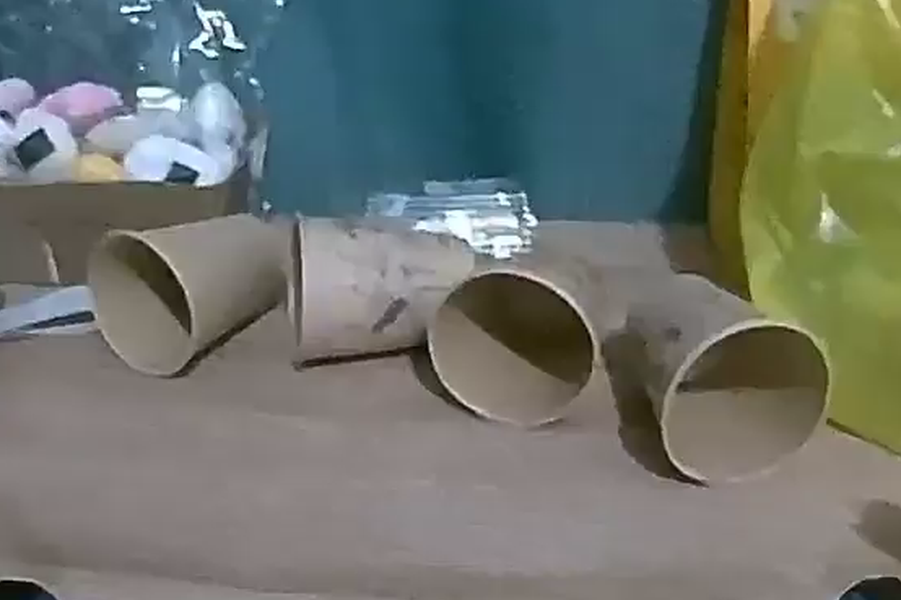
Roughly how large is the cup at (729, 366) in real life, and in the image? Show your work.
Actual size ≈ 8.6 cm
Opposite edges: (695, 277), (769, 468)
Size in the image = √((769 − 695)² + (468 − 277)²) = 205 px
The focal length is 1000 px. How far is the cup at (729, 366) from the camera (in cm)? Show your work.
Distance from the camera = focal length × actual size / size in the image = 1000 × 8.6 / 205 = 42.0 cm
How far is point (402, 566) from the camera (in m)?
0.35
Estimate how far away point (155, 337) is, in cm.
50.1
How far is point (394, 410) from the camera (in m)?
0.45
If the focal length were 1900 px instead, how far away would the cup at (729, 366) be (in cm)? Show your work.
Distance from the camera = focal length × actual size / size in the image = 1900 × 8.6 / 205 = 79.7 cm
